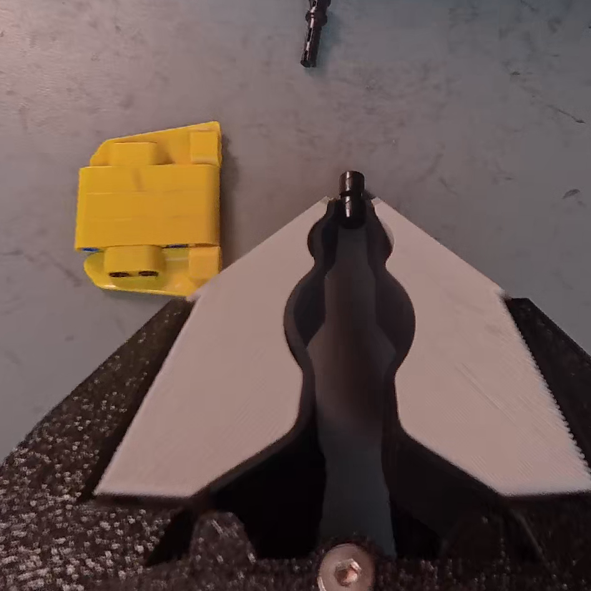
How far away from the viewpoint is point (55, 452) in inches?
2.95

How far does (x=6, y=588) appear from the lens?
0.202 feet

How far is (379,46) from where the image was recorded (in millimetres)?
160

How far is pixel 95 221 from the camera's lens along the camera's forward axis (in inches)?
5.84

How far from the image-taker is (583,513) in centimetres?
6.0

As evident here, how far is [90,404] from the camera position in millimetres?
81

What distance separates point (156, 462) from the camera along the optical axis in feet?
0.24
